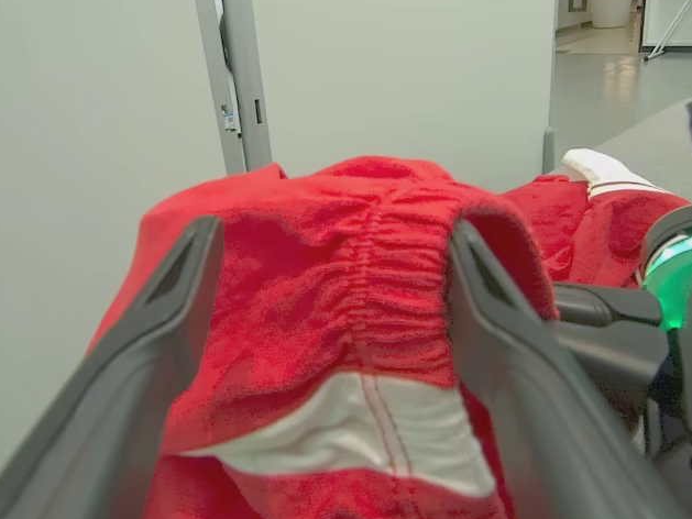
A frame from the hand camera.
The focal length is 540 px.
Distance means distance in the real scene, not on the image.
- distance between point (106, 69) and point (487, 255): 602 millimeters
- distance between point (579, 92) and point (498, 29): 2180 millimeters
- distance between point (658, 30) and point (275, 65): 3774 millimeters
- farther of point (498, 29) and point (106, 69): point (498, 29)
